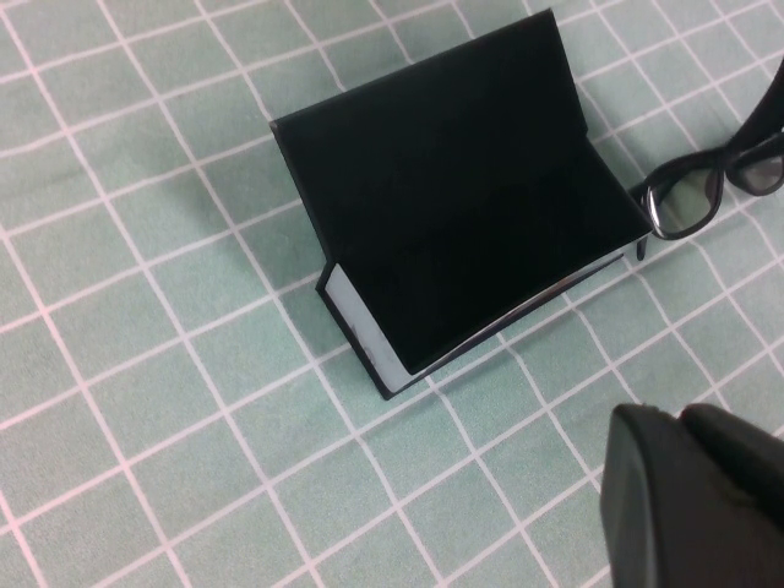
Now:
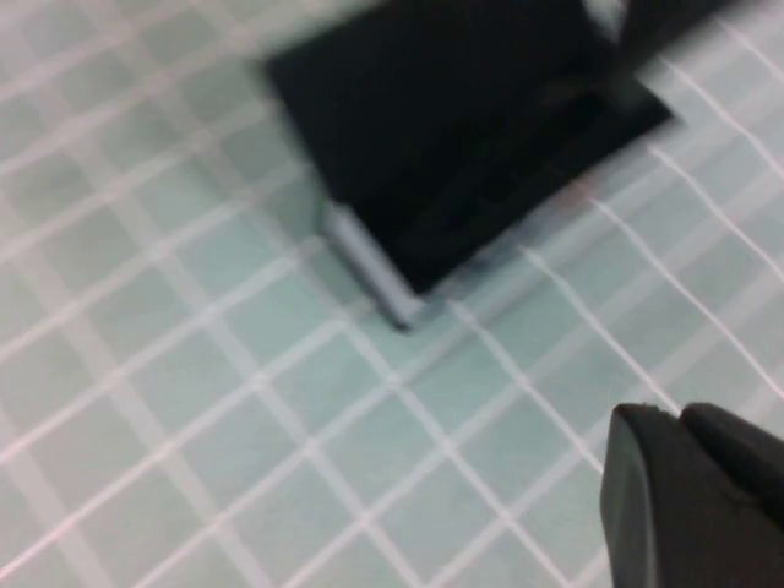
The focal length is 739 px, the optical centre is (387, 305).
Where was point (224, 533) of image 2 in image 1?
[176, 555]
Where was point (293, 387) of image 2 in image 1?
[260, 423]
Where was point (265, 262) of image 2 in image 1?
[251, 296]
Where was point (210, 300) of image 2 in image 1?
[192, 324]
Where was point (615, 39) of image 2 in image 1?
moved
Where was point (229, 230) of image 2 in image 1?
[221, 259]
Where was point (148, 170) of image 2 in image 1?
[151, 186]
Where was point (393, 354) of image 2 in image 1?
[360, 406]
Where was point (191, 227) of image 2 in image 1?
[185, 249]
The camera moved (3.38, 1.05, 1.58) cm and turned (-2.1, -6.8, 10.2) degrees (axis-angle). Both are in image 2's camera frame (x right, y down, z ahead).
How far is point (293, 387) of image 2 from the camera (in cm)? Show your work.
In image 1: (260, 423)
Lens distortion: small
With the camera's turn undone = (260, 423) rotated by (2.1, 6.8, -10.2) degrees = (369, 407)
Parallax in x = 369 − 293 = 76 px
Pixels from centre = 369 − 387 = -18 px
Depth = (focal length × move right − pixels from centre × move ahead) / parallax = (739 × 3.38 − (-18) × 1.58) / 76 = (2497.82 − (-28.44)) / 76 = 2526.26 / 76 = 33.2 cm
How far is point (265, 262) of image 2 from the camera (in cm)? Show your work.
In image 1: (251, 296)
Lens distortion: small
With the camera's turn undone = (251, 296) rotated by (2.1, 6.8, -10.2) degrees = (338, 286)
Parallax in x = 338 − 265 = 73 px
Pixels from centre = 338 − 387 = -49 px
Depth = (focal length × move right − pixels from centre × move ahead) / parallax = (739 × 3.38 − (-49) × 1.58) / 73 = (2497.82 − (-77.42)) / 73 = 2575.24 / 73 = 35.3 cm
